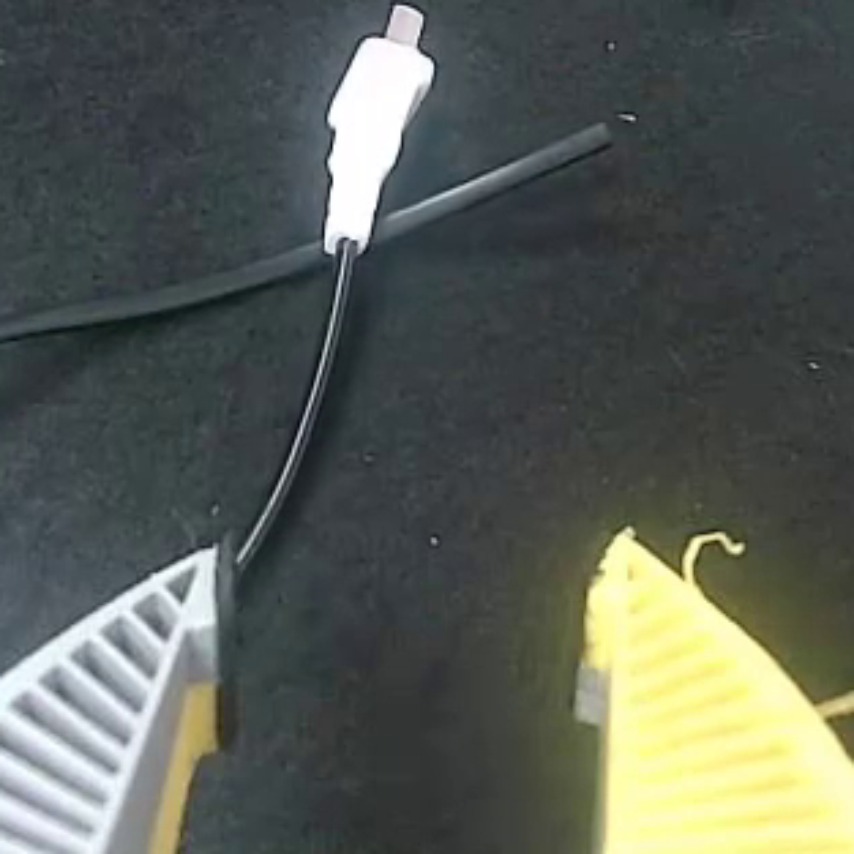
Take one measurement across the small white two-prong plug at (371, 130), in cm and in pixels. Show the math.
Real size ≈ 1.5 cm
Edge pixels: (329, 114), (402, 143)
Apparent size = √((402 - 329)² + (143 - 114)²) = 79 px
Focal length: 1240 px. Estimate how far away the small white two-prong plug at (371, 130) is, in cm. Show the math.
Depth = focal length × real size / apparent size = 1240 × 1.5 / 79 = 23.5 cm
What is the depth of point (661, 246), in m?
0.243
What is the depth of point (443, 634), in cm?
19.3
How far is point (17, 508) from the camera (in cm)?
19.2
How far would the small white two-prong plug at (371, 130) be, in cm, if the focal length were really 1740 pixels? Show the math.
Depth = focal length × real size / apparent size = 1740 × 1.5 / 79 = 33.0 cm
